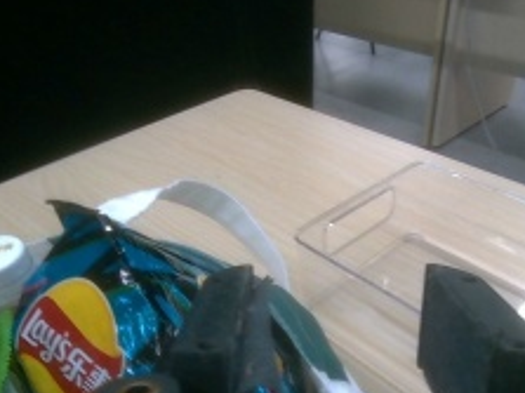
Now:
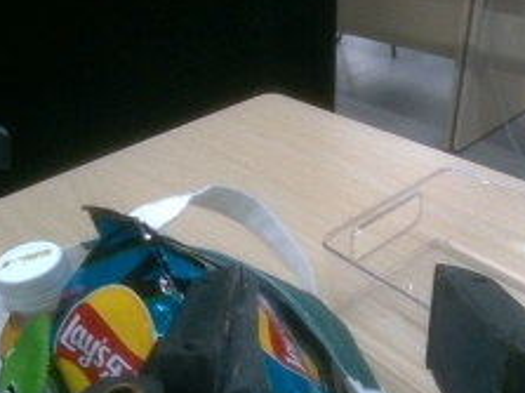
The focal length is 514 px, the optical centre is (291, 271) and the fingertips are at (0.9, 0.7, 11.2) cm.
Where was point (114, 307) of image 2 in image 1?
[75, 300]
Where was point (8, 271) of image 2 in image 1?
out of view
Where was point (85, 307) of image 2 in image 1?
[47, 301]
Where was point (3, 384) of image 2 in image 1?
out of view
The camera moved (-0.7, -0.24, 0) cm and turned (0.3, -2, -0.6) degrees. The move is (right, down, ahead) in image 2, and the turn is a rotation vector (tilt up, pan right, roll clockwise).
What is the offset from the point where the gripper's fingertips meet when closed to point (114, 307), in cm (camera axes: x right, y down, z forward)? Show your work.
Match in image 1: (75, 300)
Lens distortion: small
With the camera's turn undone = (75, 300) rotated by (-0.3, 2, 0.6) degrees = (95, 300)
Parallax in x = 95 - 114 = -19 px
Pixels from centre = 95 - 291 = -196 px
Depth = (focal length * move right - pixels from centre * move ahead) / parallax = (514 * (-0.7) - (-196) * 0) / (-19) = (-359.8 - 0) / (-19) = -359.8 / (-19) = 18.9 cm
Right of the camera = (x - centre x) * depth / focal length = (114 - 291) * 18.9 / 514 = -6.5 cm
Down from the camera = (y - centre y) * depth / focal length = (307 - 271) * 18.9 / 514 = 1.3 cm
From the fingertips = (right, down, depth) - fingertips = (-6.5, 1.3, 18.9) - (0.9, 0.7, 11.2) = (-7.4, 0.6, 7.7) cm
Would the fingertips close on that exact spot? no
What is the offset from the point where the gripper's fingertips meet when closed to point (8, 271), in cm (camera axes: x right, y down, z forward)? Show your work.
Match in image 1: out of view, so can't triangulate
Depth by eye ≈ 21.4 cm
Right of the camera = (x - centre x) * depth / focal length = (8 - 291) * 21.4 / 514 = -11.8 cm
Down from the camera = (y - centre y) * depth / focal length = (271 - 271) * 21.4 / 514 = 0.0 cm
From the fingertips = (right, down, depth) - fingertips = (-11.8, 0.0, 21.4) - (0.9, 0.7, 11.2) = (-12.7, -0.7, 10.2) cm
Would the fingertips close on that exact spot? no
